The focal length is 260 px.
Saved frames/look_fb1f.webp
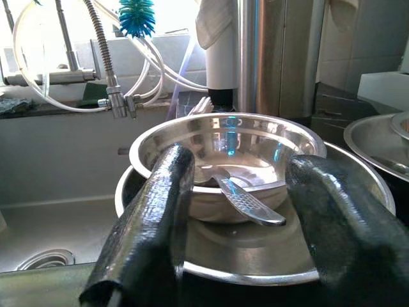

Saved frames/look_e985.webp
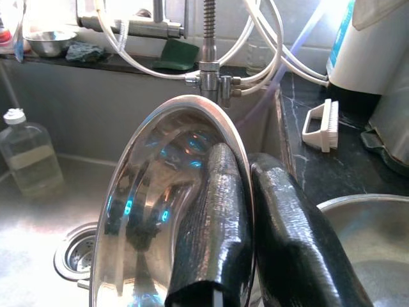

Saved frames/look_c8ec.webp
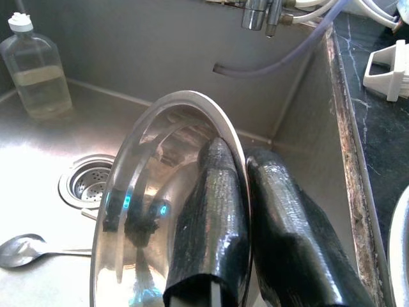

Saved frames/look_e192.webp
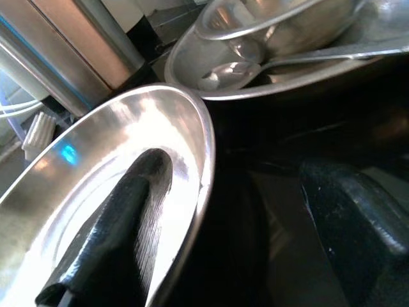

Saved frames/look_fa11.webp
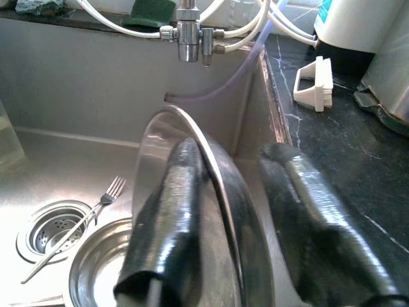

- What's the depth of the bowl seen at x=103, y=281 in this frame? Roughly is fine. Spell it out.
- Three hundred twenty millimetres
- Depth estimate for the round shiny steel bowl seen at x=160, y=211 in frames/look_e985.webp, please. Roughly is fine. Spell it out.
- One hundred seventy-four millimetres
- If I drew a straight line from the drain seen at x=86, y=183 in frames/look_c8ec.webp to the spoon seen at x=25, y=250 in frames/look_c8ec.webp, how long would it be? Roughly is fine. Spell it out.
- One hundred twenty-two millimetres
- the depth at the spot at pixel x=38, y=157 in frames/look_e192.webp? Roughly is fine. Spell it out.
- Two hundred five millimetres
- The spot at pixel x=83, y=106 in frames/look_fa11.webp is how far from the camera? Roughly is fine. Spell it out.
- Four hundred ninety-three millimetres
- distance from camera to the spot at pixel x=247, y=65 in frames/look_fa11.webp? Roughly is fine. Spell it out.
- Three hundred seventy-eight millimetres
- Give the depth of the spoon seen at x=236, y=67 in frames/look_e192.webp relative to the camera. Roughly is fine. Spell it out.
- One hundred sixty-seven millimetres
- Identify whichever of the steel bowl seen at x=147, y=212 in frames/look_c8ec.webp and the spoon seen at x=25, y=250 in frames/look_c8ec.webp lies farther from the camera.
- The spoon
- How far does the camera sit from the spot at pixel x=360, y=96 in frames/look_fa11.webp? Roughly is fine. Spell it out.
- Two hundred fifty-four millimetres
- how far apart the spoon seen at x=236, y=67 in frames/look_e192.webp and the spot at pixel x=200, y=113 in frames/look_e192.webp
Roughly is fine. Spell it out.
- Sixty-seven millimetres
